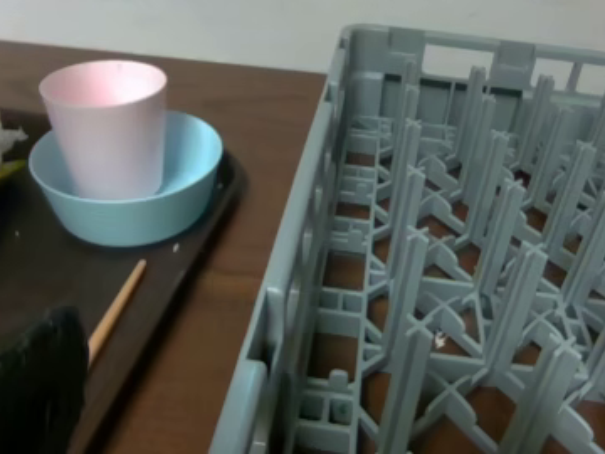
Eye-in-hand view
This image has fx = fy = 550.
Answer false or true: in the wrist camera view, the gripper is to the right of the cup. true
Which side edge of the frame is the cup closest to: left or right? left
